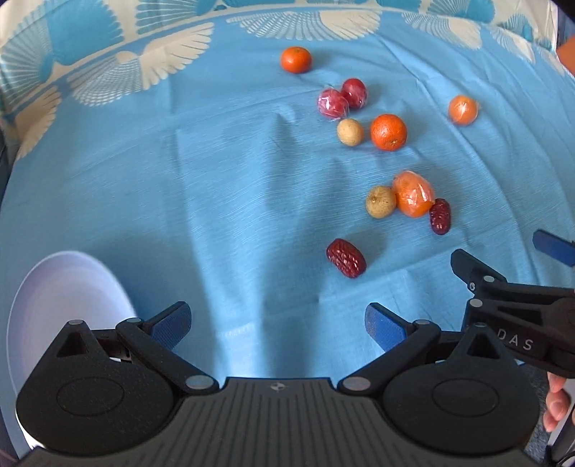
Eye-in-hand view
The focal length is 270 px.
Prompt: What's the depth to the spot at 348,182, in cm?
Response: 22.6 centimeters

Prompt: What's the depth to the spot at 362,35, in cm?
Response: 31.3 centimeters

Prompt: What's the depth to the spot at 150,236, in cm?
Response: 21.9 centimeters

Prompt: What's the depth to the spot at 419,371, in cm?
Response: 6.0 centimeters

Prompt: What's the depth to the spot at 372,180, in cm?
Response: 22.7 centimeters

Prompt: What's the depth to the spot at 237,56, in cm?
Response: 30.0 centimeters

